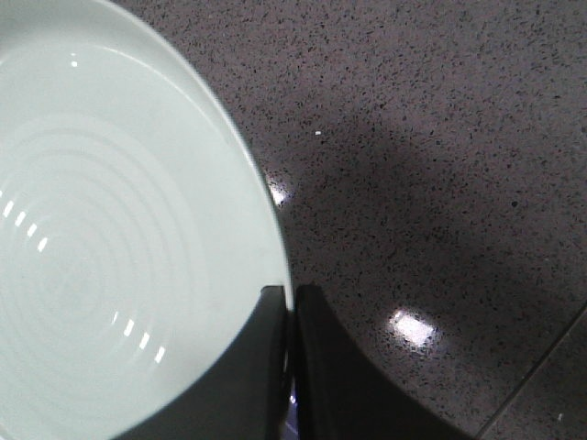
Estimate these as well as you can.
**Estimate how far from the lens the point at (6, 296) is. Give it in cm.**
The point at (6, 296) sits about 16.2 centimeters away.

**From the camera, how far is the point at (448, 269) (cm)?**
Roughly 27.9 centimeters from the viewpoint.

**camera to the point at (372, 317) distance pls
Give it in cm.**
The point at (372, 317) sits about 29.1 centimeters away.

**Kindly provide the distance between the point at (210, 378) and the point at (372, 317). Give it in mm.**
Close to 231 millimeters.

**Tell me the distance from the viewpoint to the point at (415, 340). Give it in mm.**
Its depth is about 281 millimeters.

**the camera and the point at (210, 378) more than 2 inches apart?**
Yes

